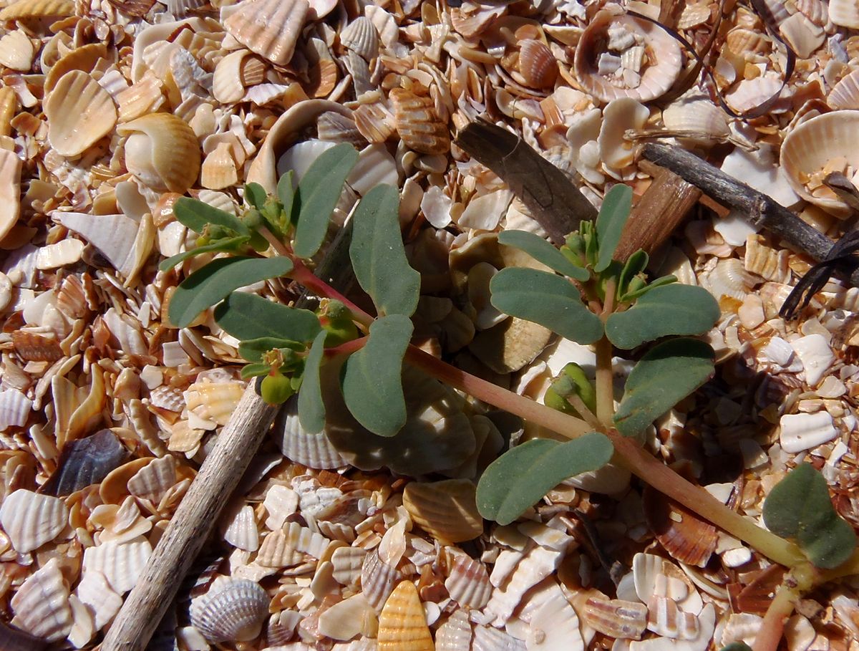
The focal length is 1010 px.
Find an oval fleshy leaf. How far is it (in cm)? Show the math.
Position in the image: (537, 473)
Edges: (478, 503), (607, 437)
Span in pixels = √((607 − 478)² + (503 − 437)²) = 145 px
Actual span ≈ 1.3 cm
Distance from the camera = focal length × actual span ÷ span in pixels = 1010 × 1.3 ÷ 145 = 9.1 cm
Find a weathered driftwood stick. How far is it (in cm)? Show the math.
Position in the image: (743, 201)
Edges: (645, 145), (858, 271)
Span in pixels = √((858 − 645)² + (271 − 145)²) = 247 px
Actual span ≈ 2.7 cm
Distance from the camera = focal length × actual span ÷ span in pixels = 1010 × 2.7 ÷ 247 = 11.0 cm
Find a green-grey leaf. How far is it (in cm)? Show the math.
Position in the image: (383, 254)
Edges: (369, 190), (395, 313)
Span in pixels = √((395 − 369)² + (313 − 190)²) = 126 px
Actual span ≈ 1.2 cm
Distance from the camera = focal length × actual span ÷ span in pixels = 1010 × 1.2 ÷ 126 = 9.6 cm
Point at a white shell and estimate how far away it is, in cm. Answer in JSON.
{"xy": [43, 604], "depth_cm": 10.9}
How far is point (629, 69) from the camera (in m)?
0.121
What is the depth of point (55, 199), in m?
0.126
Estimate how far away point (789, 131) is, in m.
0.116
